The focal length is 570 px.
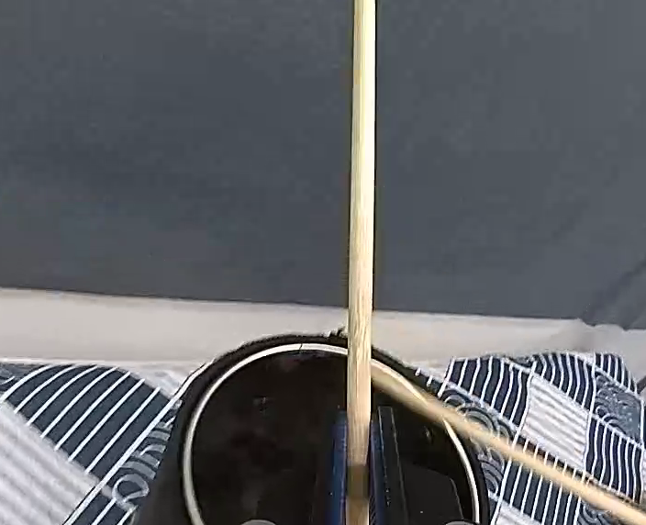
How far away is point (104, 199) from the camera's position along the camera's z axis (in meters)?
0.287

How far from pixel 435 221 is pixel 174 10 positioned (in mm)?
217

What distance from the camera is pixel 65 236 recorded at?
0.979 ft

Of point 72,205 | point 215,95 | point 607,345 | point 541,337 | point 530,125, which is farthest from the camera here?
point 607,345

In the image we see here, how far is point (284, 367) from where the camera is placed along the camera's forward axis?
18.2 cm

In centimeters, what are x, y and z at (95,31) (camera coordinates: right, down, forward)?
(-9.9, -10.1, 21.6)

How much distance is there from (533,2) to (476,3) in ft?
0.109

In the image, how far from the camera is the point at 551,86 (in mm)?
294

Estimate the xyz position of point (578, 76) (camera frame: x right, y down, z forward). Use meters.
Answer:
(0.148, -0.111, 0.292)

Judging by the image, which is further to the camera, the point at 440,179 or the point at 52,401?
the point at 440,179

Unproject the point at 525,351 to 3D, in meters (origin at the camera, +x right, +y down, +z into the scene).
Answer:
(0.191, 0.083, 0.502)

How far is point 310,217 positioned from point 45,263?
16.4cm

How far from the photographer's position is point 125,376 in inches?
12.59

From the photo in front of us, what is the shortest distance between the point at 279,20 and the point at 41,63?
0.359 ft

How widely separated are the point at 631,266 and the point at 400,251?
0.849 feet

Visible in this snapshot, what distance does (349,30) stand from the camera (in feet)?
0.807

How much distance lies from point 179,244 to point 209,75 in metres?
0.114

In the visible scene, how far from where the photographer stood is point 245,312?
386 millimetres

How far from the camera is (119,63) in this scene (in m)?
0.231

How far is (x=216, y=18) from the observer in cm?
22.7

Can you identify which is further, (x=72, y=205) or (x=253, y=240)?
(x=253, y=240)

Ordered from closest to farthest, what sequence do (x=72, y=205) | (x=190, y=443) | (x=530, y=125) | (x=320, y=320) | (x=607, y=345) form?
(x=190, y=443) → (x=72, y=205) → (x=530, y=125) → (x=320, y=320) → (x=607, y=345)

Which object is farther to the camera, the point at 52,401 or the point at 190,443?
the point at 52,401
